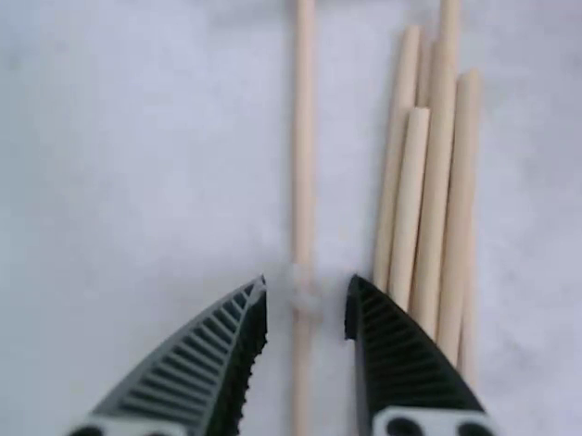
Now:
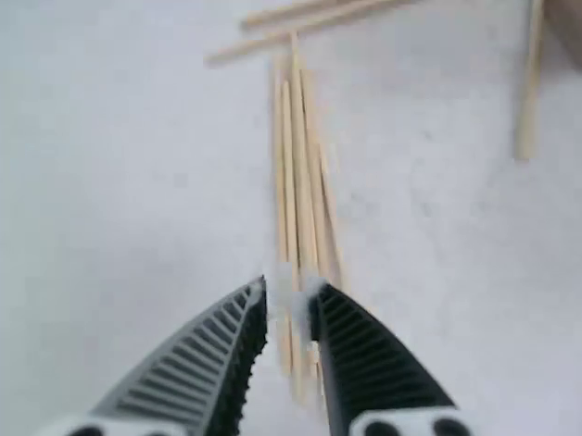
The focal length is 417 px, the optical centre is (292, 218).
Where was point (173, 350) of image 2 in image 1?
on the gripper
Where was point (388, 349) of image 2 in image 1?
on the gripper
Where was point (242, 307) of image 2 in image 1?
on the gripper
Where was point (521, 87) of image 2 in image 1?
out of view
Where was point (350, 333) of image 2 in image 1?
on the gripper
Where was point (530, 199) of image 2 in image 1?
out of view
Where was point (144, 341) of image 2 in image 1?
out of view
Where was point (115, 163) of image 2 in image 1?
out of view
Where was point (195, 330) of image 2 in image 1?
on the gripper
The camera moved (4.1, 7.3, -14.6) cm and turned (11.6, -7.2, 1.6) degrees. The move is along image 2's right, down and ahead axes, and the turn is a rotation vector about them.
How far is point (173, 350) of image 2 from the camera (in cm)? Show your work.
Match in image 1: it moves with the camera, so can't triangulate
Depth ~ 9.6 cm
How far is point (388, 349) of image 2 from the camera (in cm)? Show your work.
Match in image 1: it moves with the camera, so can't triangulate
Depth ~ 9.7 cm
